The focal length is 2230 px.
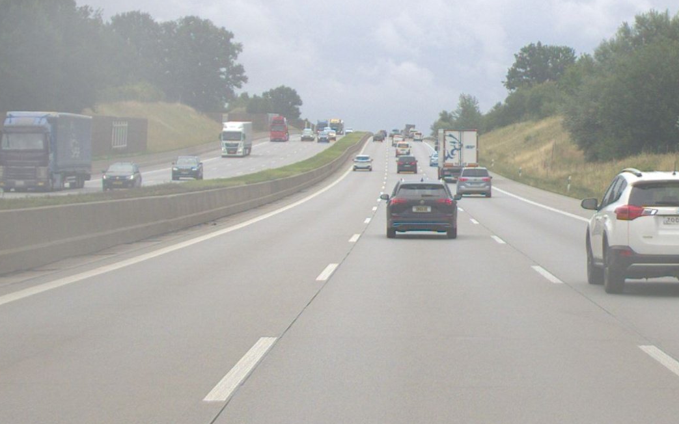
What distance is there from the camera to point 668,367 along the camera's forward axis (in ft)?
58.9

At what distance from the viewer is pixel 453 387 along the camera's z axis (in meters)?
16.3

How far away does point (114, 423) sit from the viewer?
1377 centimetres

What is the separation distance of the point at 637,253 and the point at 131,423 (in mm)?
15468

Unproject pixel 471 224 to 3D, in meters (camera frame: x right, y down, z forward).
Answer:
(3.09, 0.28, 52.09)

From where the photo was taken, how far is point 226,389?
16.0 m

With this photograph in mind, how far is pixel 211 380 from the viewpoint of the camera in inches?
653

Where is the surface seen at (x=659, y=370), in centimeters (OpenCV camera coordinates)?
(256, 126, 1778)

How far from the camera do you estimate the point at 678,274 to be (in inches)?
1090

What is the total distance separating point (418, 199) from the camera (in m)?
52.0

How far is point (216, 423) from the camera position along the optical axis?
45.7 feet

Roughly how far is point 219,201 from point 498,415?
53564 mm

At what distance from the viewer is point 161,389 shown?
1597 cm

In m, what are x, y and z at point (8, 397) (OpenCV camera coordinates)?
(-2.26, 1.26, 15.38)

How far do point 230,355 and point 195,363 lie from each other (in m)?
0.82

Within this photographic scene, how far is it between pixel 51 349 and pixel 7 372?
2.13m
